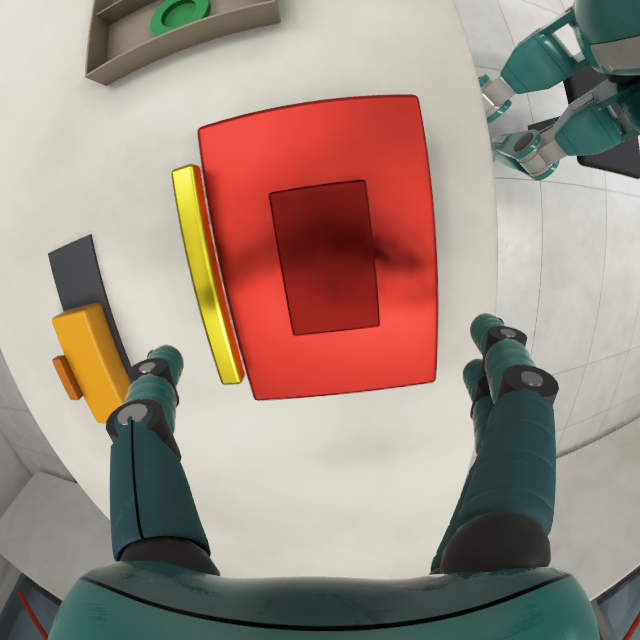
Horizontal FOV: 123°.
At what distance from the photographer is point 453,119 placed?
19.2 centimetres

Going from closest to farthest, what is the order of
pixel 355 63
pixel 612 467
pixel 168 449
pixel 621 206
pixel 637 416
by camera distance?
1. pixel 168 449
2. pixel 355 63
3. pixel 621 206
4. pixel 612 467
5. pixel 637 416

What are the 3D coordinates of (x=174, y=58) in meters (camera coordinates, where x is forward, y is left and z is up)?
(0.170, 0.131, 0.235)

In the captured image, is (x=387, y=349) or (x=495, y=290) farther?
(x=495, y=290)

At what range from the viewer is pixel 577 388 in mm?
1313

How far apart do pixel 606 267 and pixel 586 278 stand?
188 mm

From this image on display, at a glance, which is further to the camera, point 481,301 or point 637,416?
point 637,416

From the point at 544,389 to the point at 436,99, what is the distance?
0.24m

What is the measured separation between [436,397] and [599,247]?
1559mm

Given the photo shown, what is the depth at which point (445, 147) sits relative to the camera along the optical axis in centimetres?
20.2

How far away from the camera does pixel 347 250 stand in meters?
0.17

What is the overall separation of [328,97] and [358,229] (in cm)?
12.9

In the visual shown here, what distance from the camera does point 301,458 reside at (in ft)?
1.05

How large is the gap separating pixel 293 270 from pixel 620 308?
80.06 inches

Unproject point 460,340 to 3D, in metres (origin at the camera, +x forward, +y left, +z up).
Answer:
(0.264, -0.135, -0.020)

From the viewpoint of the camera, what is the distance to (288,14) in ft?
0.52

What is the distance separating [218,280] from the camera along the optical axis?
0.567 ft

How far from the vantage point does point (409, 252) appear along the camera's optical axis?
0.17 metres

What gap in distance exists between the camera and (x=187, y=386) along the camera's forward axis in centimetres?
28.9

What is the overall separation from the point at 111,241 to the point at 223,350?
0.18 m

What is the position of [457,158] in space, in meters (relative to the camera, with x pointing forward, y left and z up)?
(0.204, -0.114, 0.134)

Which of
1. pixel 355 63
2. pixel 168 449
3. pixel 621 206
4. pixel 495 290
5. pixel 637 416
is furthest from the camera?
pixel 637 416
